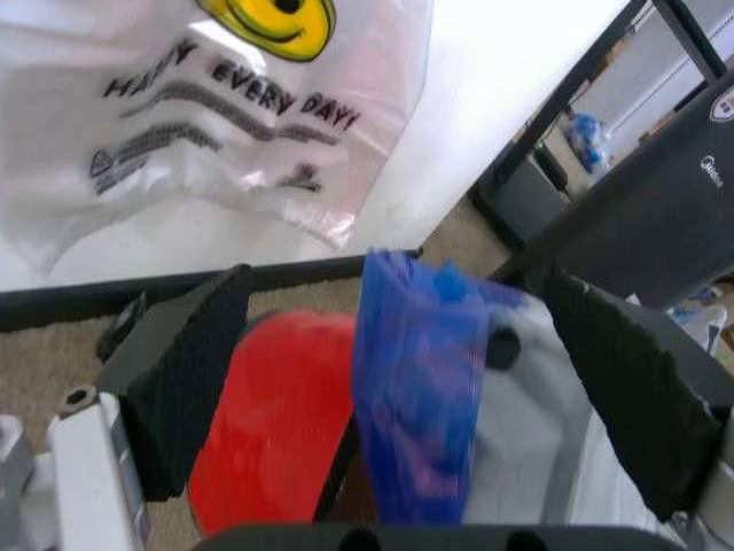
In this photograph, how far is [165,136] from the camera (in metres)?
0.31

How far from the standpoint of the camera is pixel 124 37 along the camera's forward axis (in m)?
0.21

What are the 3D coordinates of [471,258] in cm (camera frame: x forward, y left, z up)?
(103.0, -29.5, 4.1)

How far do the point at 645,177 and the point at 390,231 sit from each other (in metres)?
0.43

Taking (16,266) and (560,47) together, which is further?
(560,47)

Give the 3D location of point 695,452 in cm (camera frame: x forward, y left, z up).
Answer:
(7.3, -6.5, -2.6)

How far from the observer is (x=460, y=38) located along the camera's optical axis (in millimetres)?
402

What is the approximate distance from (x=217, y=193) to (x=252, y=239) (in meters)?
0.13

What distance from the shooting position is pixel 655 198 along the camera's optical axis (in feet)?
1.98

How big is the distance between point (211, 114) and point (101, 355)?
27.7 cm

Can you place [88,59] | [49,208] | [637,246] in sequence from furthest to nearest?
[637,246], [49,208], [88,59]

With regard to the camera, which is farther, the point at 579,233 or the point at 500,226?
the point at 500,226

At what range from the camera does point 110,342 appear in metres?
0.44

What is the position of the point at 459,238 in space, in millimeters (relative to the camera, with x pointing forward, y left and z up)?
(1034, -261, 84)

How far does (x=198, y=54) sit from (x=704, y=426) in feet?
1.01

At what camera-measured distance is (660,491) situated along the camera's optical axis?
8.0 centimetres

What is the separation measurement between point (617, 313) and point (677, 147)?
2.209ft

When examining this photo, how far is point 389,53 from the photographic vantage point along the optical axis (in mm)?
310

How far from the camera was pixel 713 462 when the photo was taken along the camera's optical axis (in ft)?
0.23

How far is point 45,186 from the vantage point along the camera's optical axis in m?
0.24

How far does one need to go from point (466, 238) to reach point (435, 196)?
0.42 m

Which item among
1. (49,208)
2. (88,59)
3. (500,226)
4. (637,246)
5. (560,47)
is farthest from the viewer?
(500,226)

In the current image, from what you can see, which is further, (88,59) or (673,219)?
(673,219)
